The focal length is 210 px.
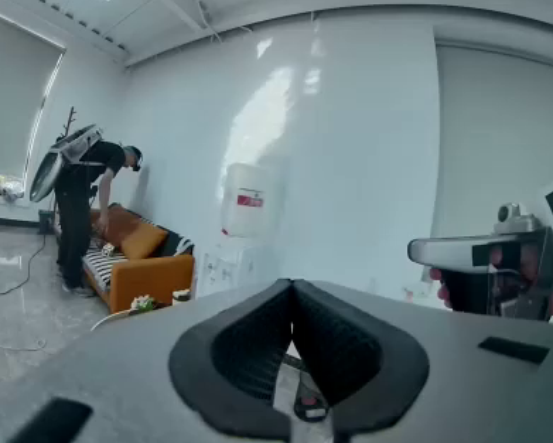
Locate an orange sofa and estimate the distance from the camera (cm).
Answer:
(144, 262), 137.7 cm

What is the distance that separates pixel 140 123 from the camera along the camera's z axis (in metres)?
2.27

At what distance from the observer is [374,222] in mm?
1181

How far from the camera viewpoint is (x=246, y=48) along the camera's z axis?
1570mm

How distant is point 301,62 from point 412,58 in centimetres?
82.4

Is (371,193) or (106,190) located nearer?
(371,193)

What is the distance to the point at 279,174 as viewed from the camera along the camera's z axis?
4.723ft

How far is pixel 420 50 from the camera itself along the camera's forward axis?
3.132ft

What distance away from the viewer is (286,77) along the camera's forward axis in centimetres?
140.1

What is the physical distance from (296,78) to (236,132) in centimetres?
64.0

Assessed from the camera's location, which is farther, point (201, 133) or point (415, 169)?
point (201, 133)

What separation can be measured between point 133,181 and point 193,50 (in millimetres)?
1735

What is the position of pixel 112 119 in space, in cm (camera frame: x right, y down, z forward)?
(-263.8, -147.3, 264.2)

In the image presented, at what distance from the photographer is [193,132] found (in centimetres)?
182.2

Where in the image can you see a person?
(82,205)

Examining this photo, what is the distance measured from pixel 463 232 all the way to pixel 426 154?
0.50 metres

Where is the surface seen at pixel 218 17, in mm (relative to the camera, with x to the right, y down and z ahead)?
(-635, -2027, 1509)

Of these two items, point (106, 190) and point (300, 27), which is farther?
point (106, 190)

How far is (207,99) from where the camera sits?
5.766 feet
